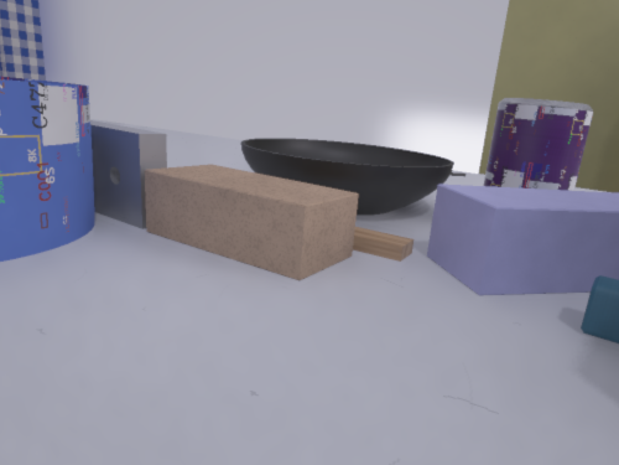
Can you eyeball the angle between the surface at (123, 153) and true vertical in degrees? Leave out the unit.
0
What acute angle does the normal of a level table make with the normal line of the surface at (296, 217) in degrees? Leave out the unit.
90
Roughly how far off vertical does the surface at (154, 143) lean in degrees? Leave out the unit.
0
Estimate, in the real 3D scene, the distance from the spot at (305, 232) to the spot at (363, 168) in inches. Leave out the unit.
4.8
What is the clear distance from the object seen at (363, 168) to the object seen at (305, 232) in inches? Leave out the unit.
1.6
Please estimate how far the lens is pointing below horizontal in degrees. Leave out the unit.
16
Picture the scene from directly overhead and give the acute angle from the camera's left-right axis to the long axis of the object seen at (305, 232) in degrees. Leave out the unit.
34
